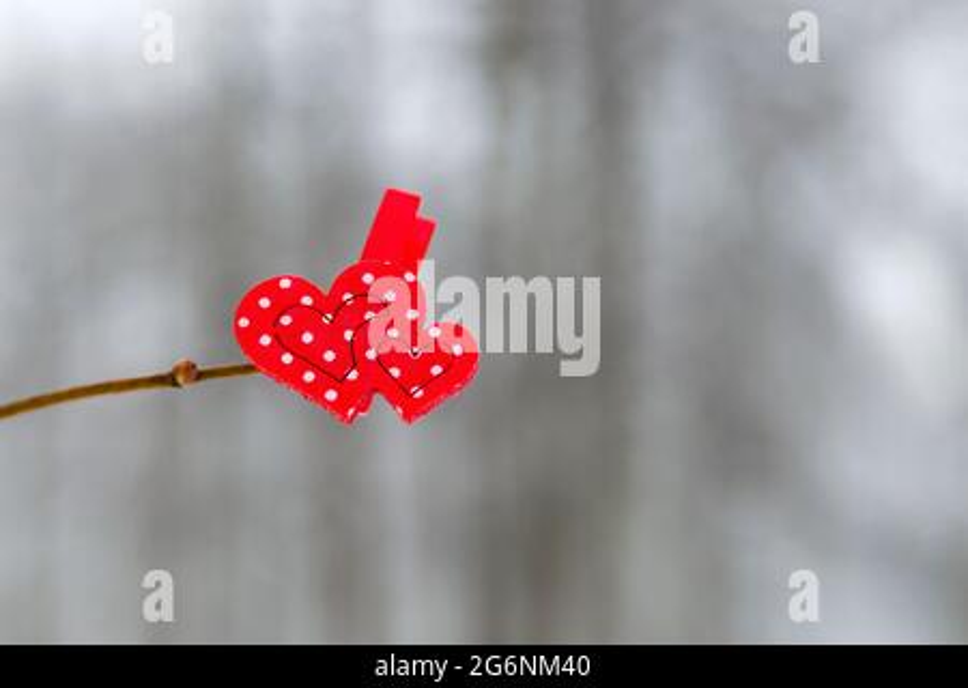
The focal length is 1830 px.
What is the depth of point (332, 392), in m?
0.268
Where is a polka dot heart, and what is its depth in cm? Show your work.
Location: (360, 327)
Edge pixels: (239, 345), (465, 330)
Apparent span = √((465 − 239)² + (345 − 330)²) = 226 px
Actual span ≈ 3.3 cm
Depth = focal length × actual span ÷ apparent span = 1830 × 3.3 ÷ 226 = 26.7 cm
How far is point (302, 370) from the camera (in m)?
0.266
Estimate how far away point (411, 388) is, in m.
0.267
